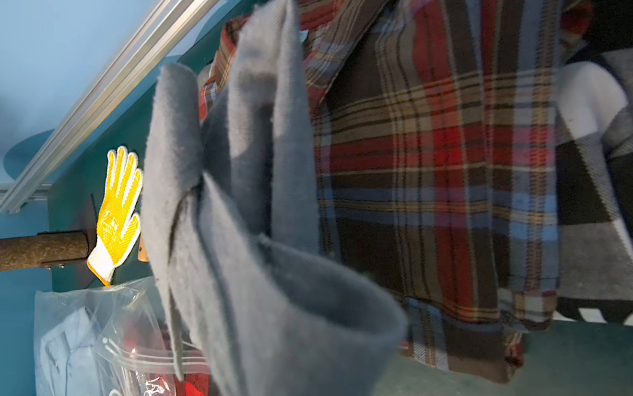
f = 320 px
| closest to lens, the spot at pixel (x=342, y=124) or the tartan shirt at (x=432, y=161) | The tartan shirt at (x=432, y=161). |
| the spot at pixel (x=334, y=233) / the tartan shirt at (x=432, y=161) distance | 3 inches. |
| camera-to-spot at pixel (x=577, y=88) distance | 7 inches. |
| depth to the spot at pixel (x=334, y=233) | 9 inches. |
